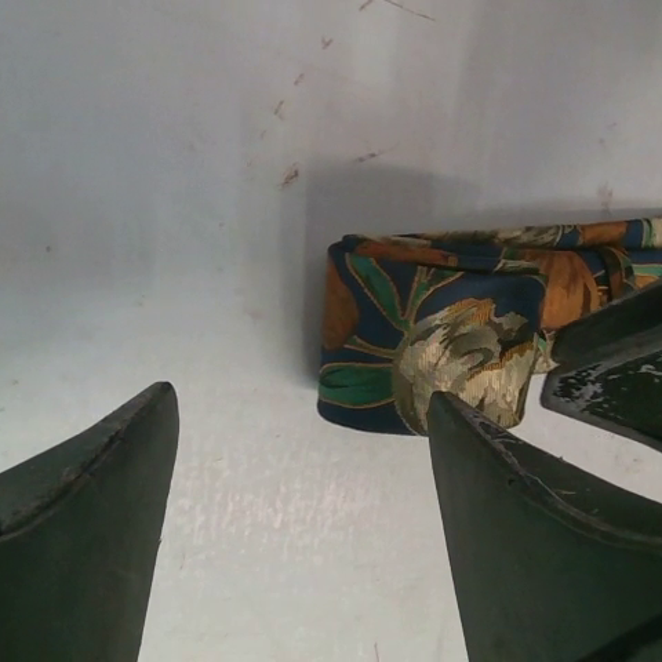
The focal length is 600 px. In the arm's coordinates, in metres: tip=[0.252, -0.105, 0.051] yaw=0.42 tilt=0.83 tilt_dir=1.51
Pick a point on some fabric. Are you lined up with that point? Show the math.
Fabric: pixel (447, 302)
Going straight down, the gripper lands at: (233, 366)
Offset right in the image ≈ 0.047 m
Offset up in the image ≈ 0.023 m
Image right, in the arm's axes = (cos(yaw), sin(yaw)) = (cos(0.42), sin(0.42)) = (0.913, 0.408)
Image up, in the arm's axes = (-sin(yaw), cos(yaw)) = (-0.408, 0.913)
Move = offset right × image right + offset up × image up = 0.047 × (0.913, 0.408) + 0.023 × (-0.408, 0.913) = (0.034, 0.040) m
Target = tip + move = (0.252, -0.105) + (0.034, 0.040) = (0.286, -0.065) m
Distance to move = √(0.034² + 0.040²) = 0.052 m
Lined up (within 0.02 m)? 0.052 ≥ 0.02, so no
